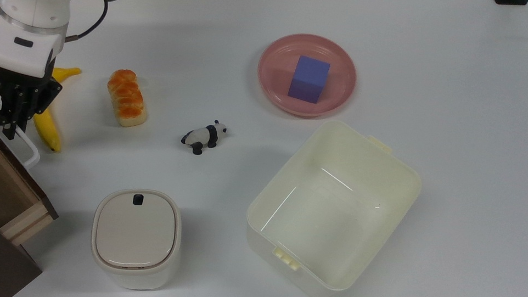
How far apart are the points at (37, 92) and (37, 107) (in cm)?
4.6
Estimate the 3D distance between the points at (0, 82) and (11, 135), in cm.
11.3
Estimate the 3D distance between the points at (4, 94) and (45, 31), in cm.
13.0
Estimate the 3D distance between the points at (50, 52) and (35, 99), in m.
0.134
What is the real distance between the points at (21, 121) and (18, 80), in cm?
11.2
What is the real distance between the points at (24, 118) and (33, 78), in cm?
11.4
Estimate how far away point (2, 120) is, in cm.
71.8
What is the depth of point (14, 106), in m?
0.709
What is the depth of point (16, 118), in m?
0.738
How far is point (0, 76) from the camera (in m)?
0.668
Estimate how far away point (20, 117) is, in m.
0.757
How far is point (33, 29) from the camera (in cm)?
60.4
